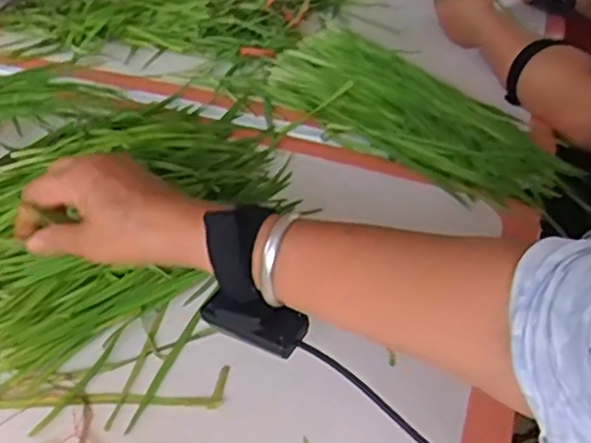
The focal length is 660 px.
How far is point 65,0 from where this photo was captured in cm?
100.2

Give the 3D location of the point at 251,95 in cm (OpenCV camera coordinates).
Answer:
(-5.4, -15.4, 83.6)

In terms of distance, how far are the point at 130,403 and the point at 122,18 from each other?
643 mm

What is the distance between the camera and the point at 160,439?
1.476ft

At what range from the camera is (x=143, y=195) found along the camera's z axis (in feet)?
1.37

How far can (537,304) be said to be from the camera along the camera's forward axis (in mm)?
317

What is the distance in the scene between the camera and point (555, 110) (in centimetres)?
83.8

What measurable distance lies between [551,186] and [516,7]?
23.44 inches

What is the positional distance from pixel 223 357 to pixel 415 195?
30.5 centimetres

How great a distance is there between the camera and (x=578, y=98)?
81.9 centimetres

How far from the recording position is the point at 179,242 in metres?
0.41

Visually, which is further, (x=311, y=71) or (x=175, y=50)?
(x=175, y=50)

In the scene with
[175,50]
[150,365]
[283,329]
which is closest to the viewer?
[283,329]

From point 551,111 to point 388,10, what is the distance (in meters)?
0.41

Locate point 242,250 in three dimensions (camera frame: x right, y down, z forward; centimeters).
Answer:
(-3.2, 1.9, 40.9)

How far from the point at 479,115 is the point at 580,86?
0.15 metres

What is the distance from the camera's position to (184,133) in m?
0.67

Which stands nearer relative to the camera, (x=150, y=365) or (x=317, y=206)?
(x=150, y=365)

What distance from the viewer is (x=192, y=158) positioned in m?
0.62

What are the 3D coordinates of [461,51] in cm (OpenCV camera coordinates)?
(25.3, -25.6, 101.9)

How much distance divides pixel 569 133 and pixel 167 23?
56.7 centimetres

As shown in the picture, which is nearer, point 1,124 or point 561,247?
point 561,247

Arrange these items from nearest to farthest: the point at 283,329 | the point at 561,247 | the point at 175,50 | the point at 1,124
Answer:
the point at 561,247
the point at 283,329
the point at 1,124
the point at 175,50
